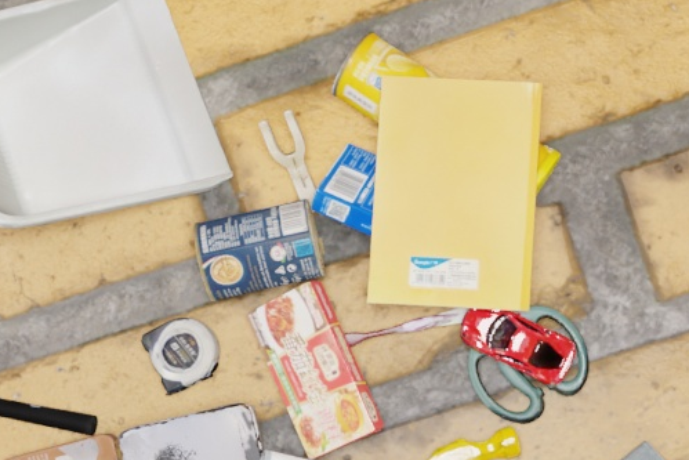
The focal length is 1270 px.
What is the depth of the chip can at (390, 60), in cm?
117.4
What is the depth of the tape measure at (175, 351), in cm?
120.6
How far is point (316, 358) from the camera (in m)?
1.173
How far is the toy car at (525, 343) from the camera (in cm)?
115.2
